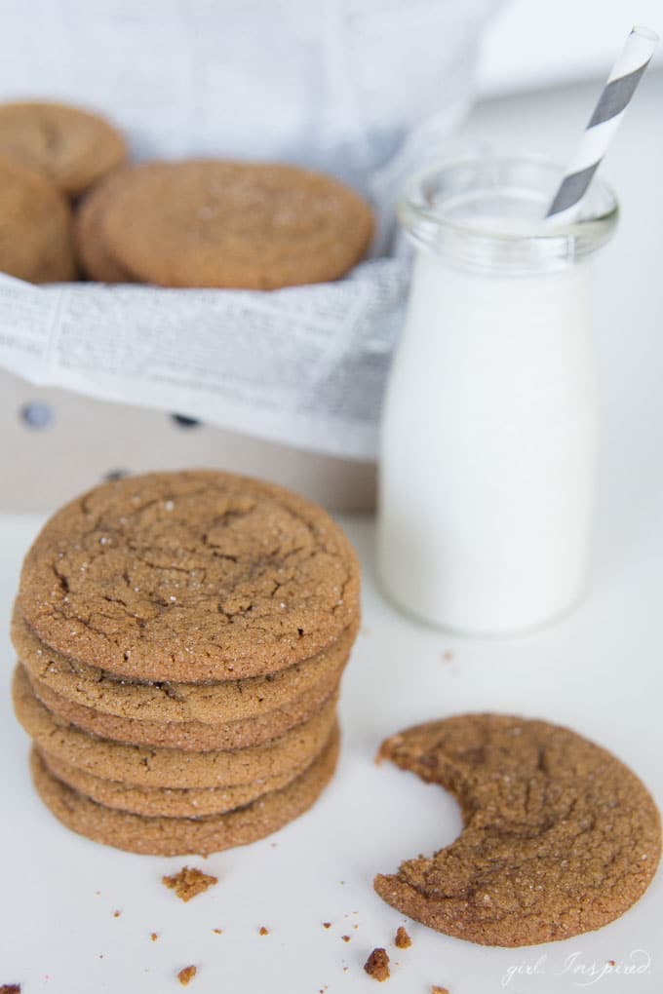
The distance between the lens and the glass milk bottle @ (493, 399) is 19.3 inches.
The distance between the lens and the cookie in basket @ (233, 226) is 21.6 inches.
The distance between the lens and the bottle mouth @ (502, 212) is 20.4 inches.
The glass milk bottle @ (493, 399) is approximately 2.3 inches in width.
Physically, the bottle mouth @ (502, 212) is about 2.4 inches in length.
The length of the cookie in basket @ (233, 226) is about 3.3 inches.
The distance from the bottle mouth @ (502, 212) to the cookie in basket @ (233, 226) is 3.4 inches.
